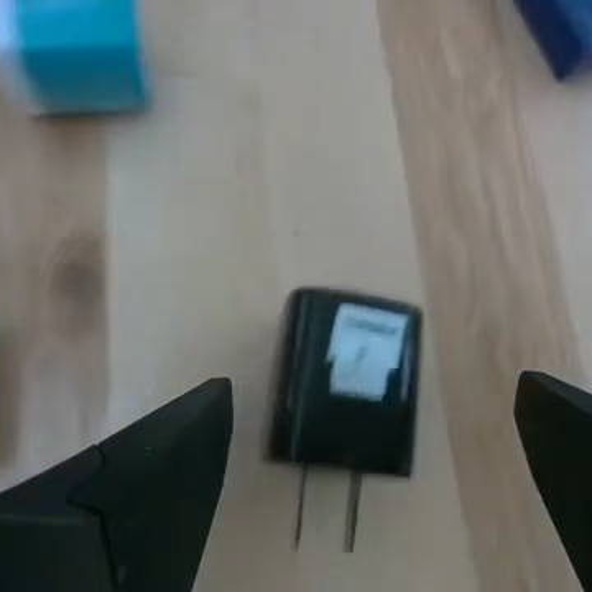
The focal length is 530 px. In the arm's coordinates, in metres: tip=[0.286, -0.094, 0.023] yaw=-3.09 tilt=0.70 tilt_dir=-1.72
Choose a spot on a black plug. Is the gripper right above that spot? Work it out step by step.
Black plug: pixel (349, 379)
Where the gripper would land: (377, 396)
Error right in the image ~ -0.007 m
Error up in the image ~ 0.003 m
Image right, in the arm's axes = (cos(yaw), sin(yaw)) = (cos(-3.09), sin(-3.09)) = (-0.999, -0.052)
Image up, in the arm's axes = (-sin(yaw), cos(yaw)) = (0.052, -0.999)
Move = error right * image right + error up * image up = -0.007 * (-0.999, -0.052) + 0.003 * (0.052, -0.999) = (0.007, -0.003) m
Target = tip + move = (0.286, -0.094) + (0.007, -0.003) = (0.293, -0.097) m
Length of the move = sqrt(0.007**2 + (-0.003)**2) = 0.008 m
Lined up (within 0.02 m)? 0.008 < 0.02, so yes
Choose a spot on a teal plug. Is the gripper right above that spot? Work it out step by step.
Teal plug: pixel (73, 48)
Where the gripper would land: (377, 396)
Error right in the image ~ -0.074 m
Error up in the image ~ 0.081 m
Image right, in the arm's axes = (cos(yaw), sin(yaw)) = (cos(-3.09), sin(-3.09)) = (-0.999, -0.052)
Image up, in the arm's axes = (-sin(yaw), cos(yaw)) = (0.052, -0.999)
Move = error right * image right + error up * image up = -0.074 * (-0.999, -0.052) + 0.081 * (0.052, -0.999) = (0.078, -0.077) m
Target = tip + move = (0.286, -0.094) + (0.078, -0.077) = (0.364, -0.171) m
Length of the move = sqrt(0.078**2 + (-0.077)**2) = 0.110 m
Lined up (within 0.02 m)? 0.110 >= 0.02, so no
